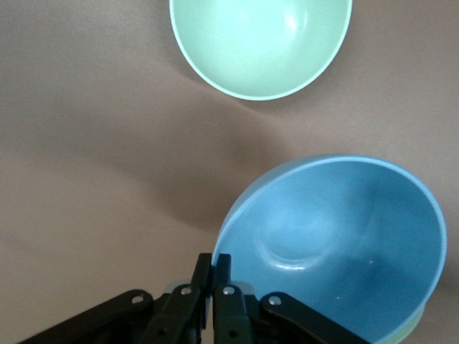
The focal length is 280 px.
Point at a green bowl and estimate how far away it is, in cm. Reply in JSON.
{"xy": [257, 49], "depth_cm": 25.8}
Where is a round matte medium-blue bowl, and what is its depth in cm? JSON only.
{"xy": [341, 233], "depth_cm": 19.7}
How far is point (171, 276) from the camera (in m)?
0.328
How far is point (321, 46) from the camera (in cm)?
22.5
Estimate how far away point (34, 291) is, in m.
0.335
